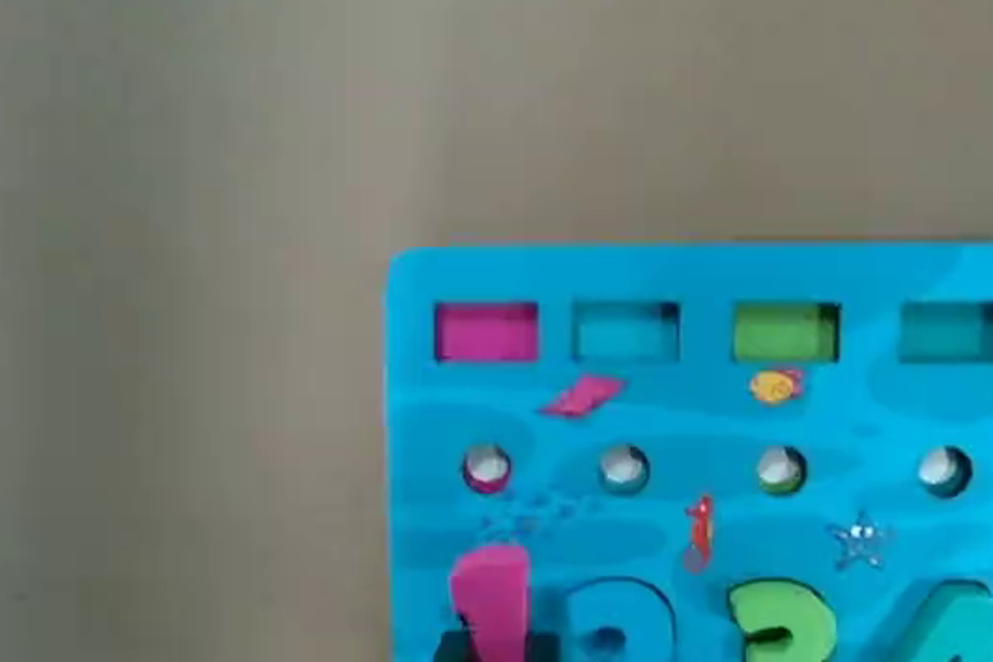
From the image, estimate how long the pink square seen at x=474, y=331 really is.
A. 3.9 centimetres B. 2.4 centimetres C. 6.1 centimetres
B
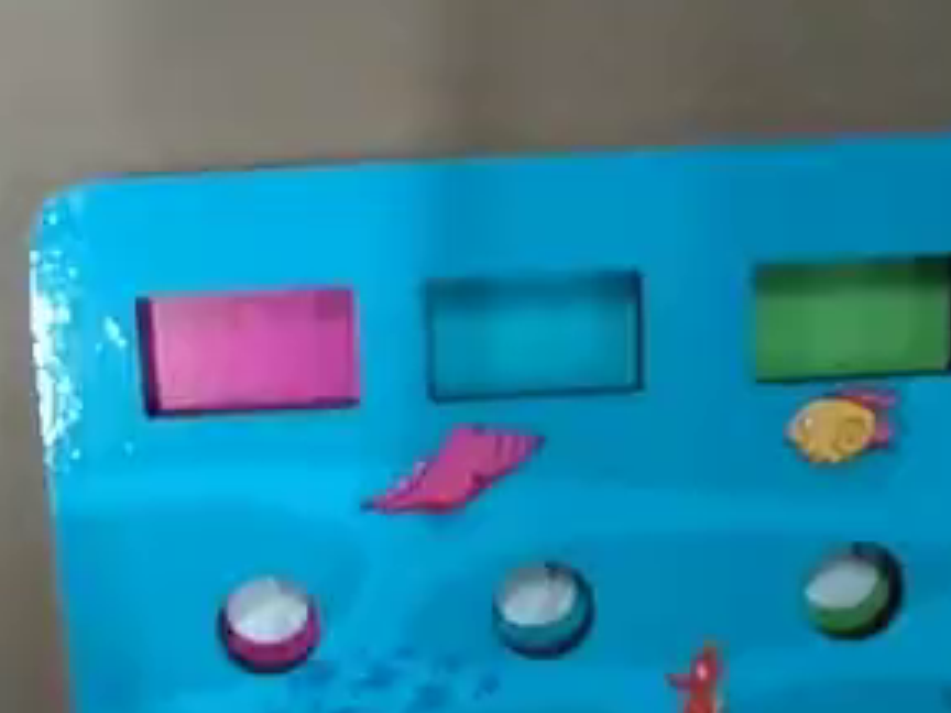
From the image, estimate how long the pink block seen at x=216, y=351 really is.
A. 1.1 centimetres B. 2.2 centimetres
B
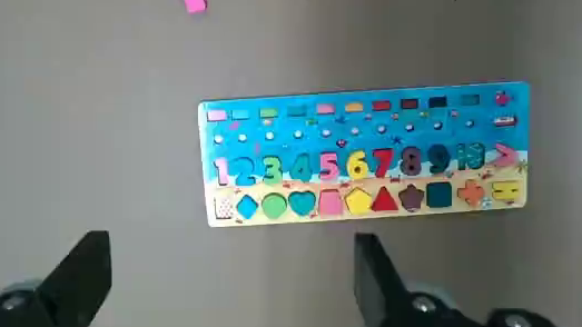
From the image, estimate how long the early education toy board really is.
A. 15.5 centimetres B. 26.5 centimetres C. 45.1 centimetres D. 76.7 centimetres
C
